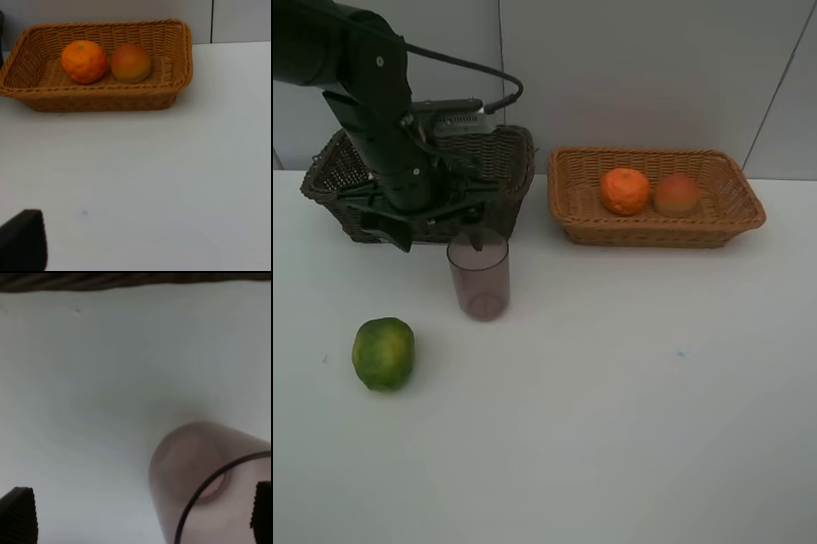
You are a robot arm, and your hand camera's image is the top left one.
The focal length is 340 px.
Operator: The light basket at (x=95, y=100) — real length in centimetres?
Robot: 30.1 cm
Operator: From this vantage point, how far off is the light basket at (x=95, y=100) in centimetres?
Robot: 52.8 cm
